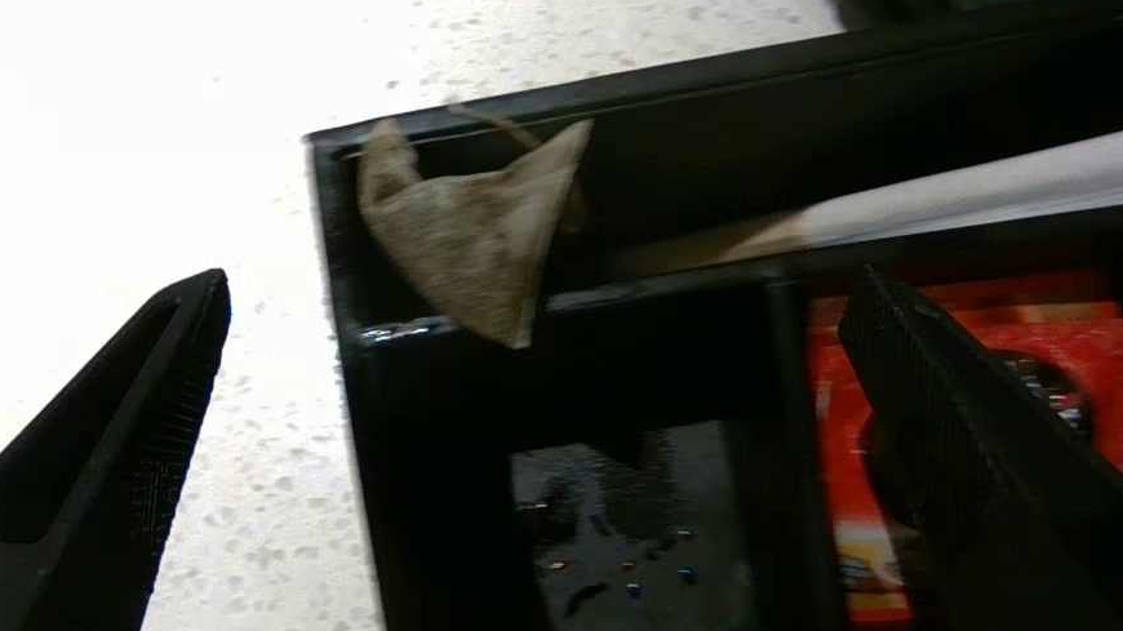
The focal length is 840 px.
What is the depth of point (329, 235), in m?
0.15
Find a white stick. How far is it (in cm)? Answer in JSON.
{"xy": [1038, 181], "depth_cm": 14.7}
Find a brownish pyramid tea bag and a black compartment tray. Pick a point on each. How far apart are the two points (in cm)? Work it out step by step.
Brownish pyramid tea bag: pixel (473, 232), depth ≈ 13.9 cm
Black compartment tray: pixel (369, 445), depth ≈ 15.4 cm
Gap across the image ≈ 4.2 cm
Depth gap = 15.4 − 13.9 = 1.5 cm
Distance = √(gap across the image² + depth gap²) = √(4.2² + 1.5²) = 4.5 cm
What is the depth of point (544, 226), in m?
0.14
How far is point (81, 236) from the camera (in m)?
0.26
